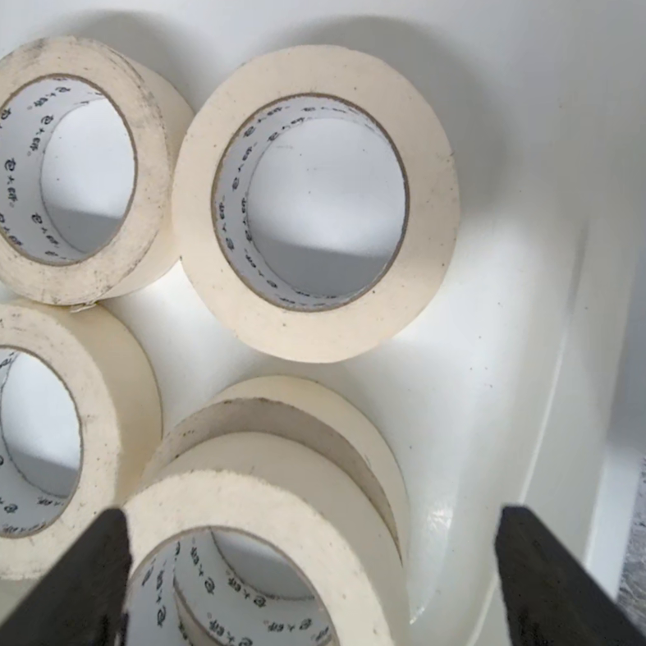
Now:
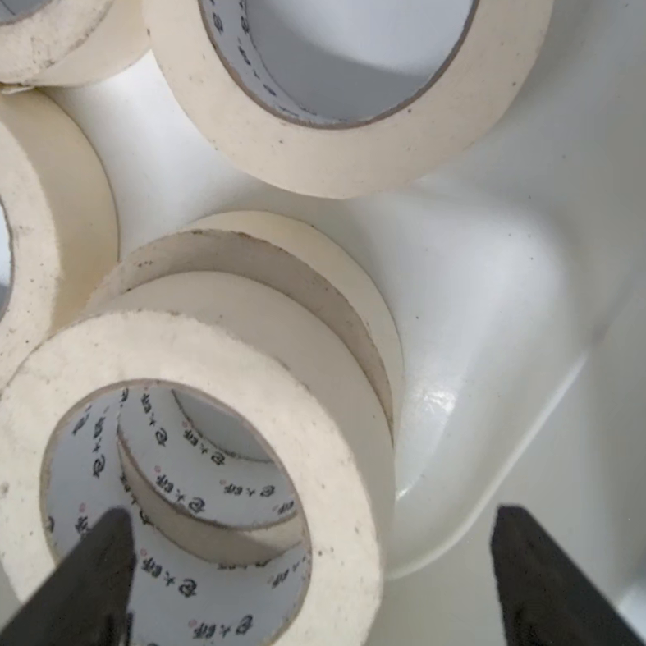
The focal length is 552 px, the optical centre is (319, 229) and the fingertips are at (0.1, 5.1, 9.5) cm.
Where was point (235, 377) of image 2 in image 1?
[267, 515]
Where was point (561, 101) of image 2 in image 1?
[487, 264]
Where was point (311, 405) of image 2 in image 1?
[327, 529]
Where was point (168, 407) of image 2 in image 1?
[213, 558]
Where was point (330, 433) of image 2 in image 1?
[343, 550]
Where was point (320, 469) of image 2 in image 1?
[340, 582]
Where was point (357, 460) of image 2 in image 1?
[367, 569]
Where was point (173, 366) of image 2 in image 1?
[220, 512]
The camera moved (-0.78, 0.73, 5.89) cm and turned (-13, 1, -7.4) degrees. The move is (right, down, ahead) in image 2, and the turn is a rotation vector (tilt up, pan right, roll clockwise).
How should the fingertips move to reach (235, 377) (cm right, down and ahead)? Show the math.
Match in image 1: (267, 515)
Lens distortion: small, but non-square pixels can throw off triangulation
Depth by eye ~ 13.9 cm
Right of the camera ~ -2.1 cm
Down from the camera ~ 3.5 cm
From the fingertips = (right, down, depth) - fingertips = (-2.1, 3.5, 13.9) - (0.1, 5.1, 9.5) = (-2.2, -1.6, 4.4) cm
Between the fingers? no
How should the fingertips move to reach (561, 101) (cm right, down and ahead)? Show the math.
Match in image 1: (487, 264)
Lens distortion: small
Corrected for the turn = (487, 264) rotated by (13, -1, 7.4) degrees = (480, 159)
Shift in x = 480 - 561 = -81 px
Pixels from centre = 480 - 319 = 161 px
Depth = (focal length * move right - pixels from centre * move ahead) / shift = (552 * (-0.78) - 161 * 5.89) / (-81) = (-430.56 - 948.29) / (-81) = -1378.85 / (-81) = 17.0 cm
Right of the camera ~ 7.5 cm
Down from the camera ~ -3.7 cm
From the fingertips = (right, down, depth) - fingertips = (7.5, -3.7, 17.0) - (0.1, 5.1, 9.5) = (7.4, -8.8, 7.5) cm
Between the fingers? no
